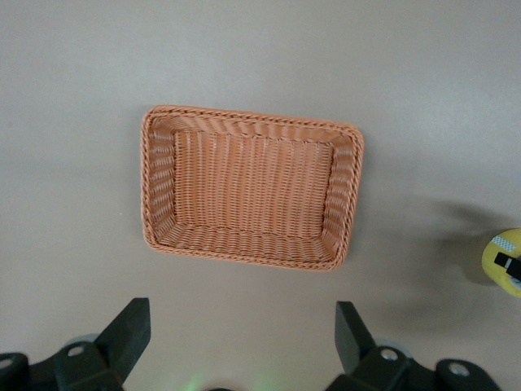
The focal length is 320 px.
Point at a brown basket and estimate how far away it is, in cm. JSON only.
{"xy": [241, 186], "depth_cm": 56.3}
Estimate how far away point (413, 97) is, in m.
0.512
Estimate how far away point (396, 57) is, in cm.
49.9
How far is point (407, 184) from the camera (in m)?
0.547
